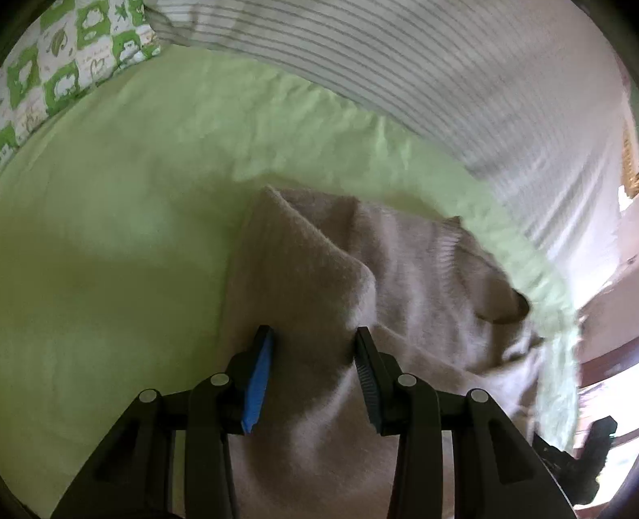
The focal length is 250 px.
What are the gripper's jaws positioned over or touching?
The jaws are at a rumpled piece of soft brownish-beige fabric.
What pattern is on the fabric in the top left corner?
It has a green and white checkered pattern with little pictures in the squares.
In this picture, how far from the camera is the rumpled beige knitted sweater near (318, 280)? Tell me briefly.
It's 11 centimeters away.
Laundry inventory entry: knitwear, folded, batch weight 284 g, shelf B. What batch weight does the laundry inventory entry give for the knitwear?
284 g
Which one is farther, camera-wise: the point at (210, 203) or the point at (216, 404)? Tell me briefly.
the point at (210, 203)
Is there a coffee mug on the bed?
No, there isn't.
